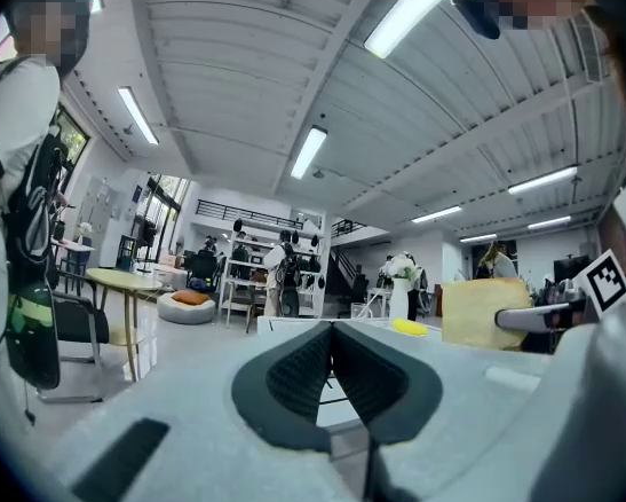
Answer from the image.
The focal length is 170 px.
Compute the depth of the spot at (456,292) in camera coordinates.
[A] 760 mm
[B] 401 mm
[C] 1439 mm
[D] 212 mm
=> [D]
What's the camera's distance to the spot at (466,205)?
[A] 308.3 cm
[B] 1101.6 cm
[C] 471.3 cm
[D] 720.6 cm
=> [A]
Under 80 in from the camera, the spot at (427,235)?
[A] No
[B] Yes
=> [A]
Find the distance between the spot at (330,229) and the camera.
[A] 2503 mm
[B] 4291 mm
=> [B]
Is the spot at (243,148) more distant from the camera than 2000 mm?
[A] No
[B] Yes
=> [B]
